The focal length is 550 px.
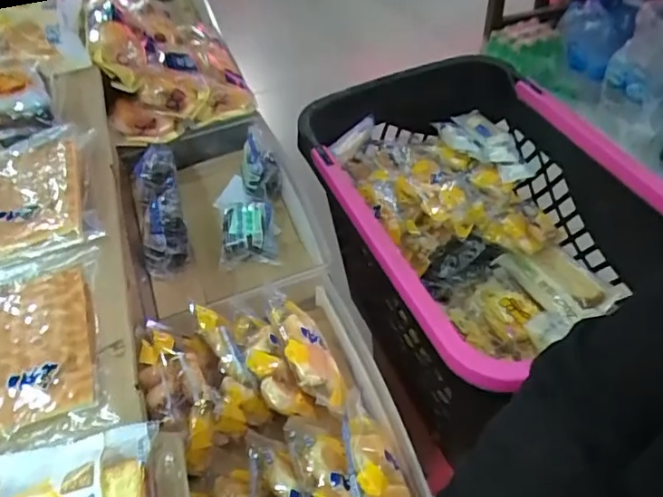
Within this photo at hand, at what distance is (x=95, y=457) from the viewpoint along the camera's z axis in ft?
1.043

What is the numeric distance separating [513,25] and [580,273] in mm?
1450

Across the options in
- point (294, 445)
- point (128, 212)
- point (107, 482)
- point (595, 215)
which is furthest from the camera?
point (595, 215)

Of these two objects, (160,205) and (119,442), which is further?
(160,205)

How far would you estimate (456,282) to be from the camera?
0.884 meters

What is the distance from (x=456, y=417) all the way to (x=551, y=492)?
443mm

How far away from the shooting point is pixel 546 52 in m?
1.973

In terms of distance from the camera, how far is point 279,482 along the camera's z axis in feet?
1.383

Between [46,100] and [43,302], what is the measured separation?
0.244m

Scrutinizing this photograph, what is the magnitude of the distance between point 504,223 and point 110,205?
0.560 meters

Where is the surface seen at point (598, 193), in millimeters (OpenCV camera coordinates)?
(399, -82, 815)

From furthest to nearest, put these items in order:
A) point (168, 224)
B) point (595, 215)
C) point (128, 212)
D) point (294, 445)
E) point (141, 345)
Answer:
1. point (595, 215)
2. point (128, 212)
3. point (168, 224)
4. point (141, 345)
5. point (294, 445)

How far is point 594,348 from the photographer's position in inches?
12.98

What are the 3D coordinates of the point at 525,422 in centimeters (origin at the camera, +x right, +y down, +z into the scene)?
(12.1, 10.8, 33.3)

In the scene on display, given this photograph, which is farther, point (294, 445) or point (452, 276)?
point (452, 276)

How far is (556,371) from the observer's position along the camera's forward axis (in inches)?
13.54

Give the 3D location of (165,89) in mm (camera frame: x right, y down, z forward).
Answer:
(-212, -203, 718)

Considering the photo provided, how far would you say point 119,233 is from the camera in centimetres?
50.6

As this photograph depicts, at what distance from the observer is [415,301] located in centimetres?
59.1

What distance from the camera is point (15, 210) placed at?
1.523 ft

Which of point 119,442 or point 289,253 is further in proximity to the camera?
point 289,253

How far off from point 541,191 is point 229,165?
491 millimetres

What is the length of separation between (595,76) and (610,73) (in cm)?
9.2
